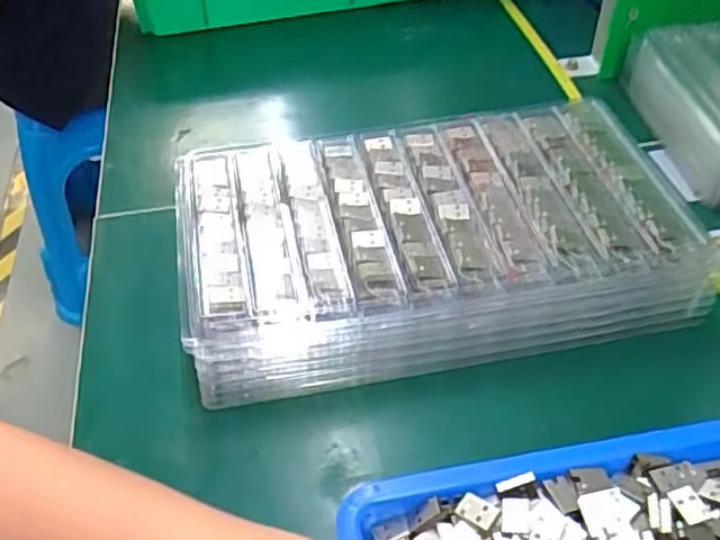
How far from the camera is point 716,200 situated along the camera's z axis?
50.8cm

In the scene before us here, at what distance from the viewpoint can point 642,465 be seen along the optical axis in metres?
0.353

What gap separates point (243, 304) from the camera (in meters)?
0.386

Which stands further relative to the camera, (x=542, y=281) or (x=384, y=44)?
(x=384, y=44)

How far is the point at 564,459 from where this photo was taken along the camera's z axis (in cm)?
35.2

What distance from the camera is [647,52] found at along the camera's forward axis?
0.588 meters

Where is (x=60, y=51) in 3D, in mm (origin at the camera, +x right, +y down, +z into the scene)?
(-448, -327, 1063)

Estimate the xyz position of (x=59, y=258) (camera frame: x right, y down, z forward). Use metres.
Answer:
(-0.594, -0.023, 1.403)

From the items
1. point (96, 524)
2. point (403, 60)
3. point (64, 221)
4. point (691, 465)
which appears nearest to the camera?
point (96, 524)

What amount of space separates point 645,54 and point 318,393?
39.2 cm

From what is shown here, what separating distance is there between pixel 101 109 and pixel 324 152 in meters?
0.783

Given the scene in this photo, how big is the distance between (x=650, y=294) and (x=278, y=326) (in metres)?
0.210

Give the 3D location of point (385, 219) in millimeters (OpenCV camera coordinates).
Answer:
(15, -30, 431)

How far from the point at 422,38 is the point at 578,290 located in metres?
0.392

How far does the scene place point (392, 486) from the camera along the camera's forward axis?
1.116 feet

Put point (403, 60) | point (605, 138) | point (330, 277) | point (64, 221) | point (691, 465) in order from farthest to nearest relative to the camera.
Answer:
point (64, 221), point (403, 60), point (605, 138), point (330, 277), point (691, 465)

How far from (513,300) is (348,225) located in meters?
0.105

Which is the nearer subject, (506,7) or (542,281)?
(542,281)

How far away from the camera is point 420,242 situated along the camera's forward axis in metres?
0.417

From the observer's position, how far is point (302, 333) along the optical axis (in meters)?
0.381

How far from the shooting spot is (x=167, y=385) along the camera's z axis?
1.362ft

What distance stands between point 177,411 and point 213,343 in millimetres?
57

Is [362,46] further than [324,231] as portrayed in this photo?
Yes
